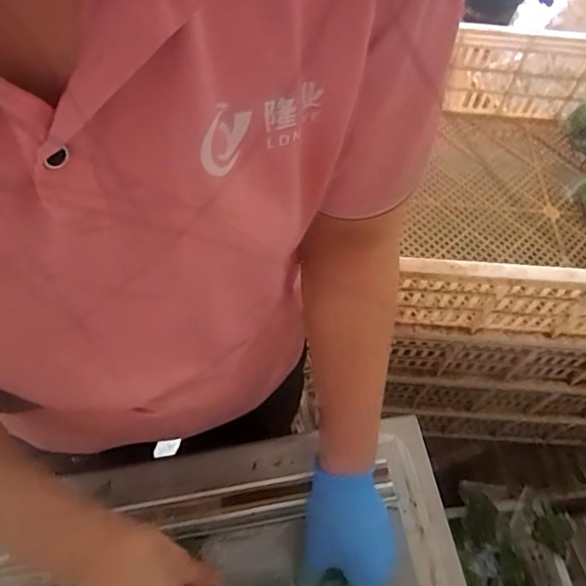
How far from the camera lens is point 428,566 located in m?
0.55

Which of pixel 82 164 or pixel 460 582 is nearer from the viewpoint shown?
pixel 82 164

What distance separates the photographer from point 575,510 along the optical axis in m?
1.07

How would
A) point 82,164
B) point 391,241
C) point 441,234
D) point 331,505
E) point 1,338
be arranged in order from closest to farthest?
point 82,164 < point 1,338 < point 391,241 < point 331,505 < point 441,234

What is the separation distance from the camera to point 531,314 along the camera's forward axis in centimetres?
62.5

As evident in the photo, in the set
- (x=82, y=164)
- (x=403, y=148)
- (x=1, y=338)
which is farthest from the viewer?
(x=403, y=148)

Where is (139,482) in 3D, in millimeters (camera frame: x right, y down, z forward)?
(-167, 202, 589)

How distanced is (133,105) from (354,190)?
165 mm

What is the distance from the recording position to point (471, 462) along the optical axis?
1.12 meters

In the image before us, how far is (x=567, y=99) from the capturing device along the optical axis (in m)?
0.84

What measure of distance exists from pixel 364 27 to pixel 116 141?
124 mm

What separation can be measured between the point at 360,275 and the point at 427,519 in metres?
0.30

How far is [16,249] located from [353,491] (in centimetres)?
35.5

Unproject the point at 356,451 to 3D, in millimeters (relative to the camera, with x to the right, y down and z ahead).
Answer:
(55, 128, 439)

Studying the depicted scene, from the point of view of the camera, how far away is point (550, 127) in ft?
2.84

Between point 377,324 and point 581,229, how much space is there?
528 mm

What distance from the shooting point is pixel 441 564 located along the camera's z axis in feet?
1.81

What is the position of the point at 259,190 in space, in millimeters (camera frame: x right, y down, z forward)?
(-18, -59, 277)

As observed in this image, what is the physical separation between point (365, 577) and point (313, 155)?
0.37 meters

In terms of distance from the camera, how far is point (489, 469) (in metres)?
1.12

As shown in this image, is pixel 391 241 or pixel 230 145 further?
pixel 391 241

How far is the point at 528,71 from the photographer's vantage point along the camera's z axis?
80.7 centimetres

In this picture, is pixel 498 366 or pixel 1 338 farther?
pixel 498 366
